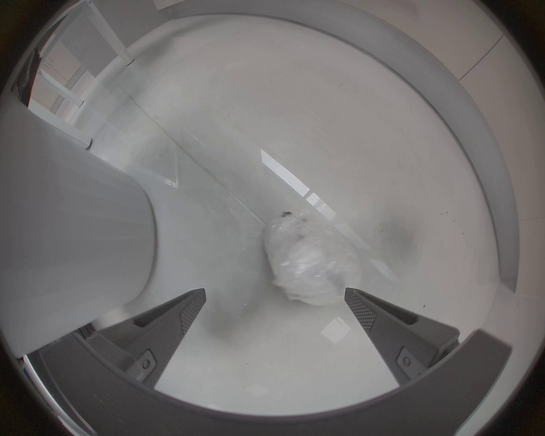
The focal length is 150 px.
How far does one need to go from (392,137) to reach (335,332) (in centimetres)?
28.1

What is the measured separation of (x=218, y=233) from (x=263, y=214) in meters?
0.052

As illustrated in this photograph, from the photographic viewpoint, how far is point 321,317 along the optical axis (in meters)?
0.145

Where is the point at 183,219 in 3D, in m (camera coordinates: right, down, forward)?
(-0.101, 0.001, 0.155)

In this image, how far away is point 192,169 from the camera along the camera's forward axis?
0.525ft

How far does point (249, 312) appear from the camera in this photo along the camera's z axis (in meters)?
0.145

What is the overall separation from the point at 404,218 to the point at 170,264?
30.1 centimetres

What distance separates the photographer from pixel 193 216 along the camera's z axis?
15.5cm

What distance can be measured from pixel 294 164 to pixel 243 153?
0.198 ft

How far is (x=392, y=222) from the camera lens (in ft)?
0.509

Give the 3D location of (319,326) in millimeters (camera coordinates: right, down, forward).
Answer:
(56, 126, 144)

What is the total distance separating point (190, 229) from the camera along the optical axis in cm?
15.4

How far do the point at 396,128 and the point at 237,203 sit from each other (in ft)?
0.884

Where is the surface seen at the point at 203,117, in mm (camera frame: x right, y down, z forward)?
(-93, -139, 167)

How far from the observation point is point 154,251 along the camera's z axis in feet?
0.491

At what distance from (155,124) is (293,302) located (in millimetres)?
316

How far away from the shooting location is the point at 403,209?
15.7cm

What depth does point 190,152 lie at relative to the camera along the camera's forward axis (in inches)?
6.38
